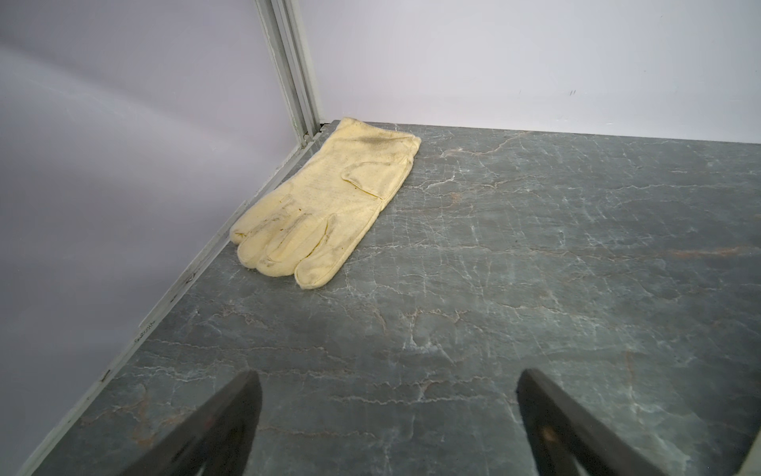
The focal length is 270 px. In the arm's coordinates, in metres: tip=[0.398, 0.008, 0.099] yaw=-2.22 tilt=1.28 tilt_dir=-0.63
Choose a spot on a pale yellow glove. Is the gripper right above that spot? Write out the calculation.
Pale yellow glove: at (329, 206)
Going straight down, the gripper lands at: (393, 443)
Error right in the image ≈ -0.062 m
Error up in the image ≈ 0.194 m
Image right, in the arm's axes = (cos(yaw), sin(yaw)) = (cos(-2.22), sin(-2.22)) = (-0.605, -0.797)
Image up, in the arm's axes = (-sin(yaw), cos(yaw)) = (0.797, -0.605)
Move = error right × image right + error up × image up = -0.062 × (-0.605, -0.797) + 0.194 × (0.797, -0.605) = (0.192, -0.068) m
Target = tip + move = (0.398, 0.008) + (0.192, -0.068) = (0.590, -0.060) m
Length of the move = √(0.192² + (-0.068)²) = 0.204 m
Lined up (within 0.02 m)? 0.204 ≥ 0.02, so no
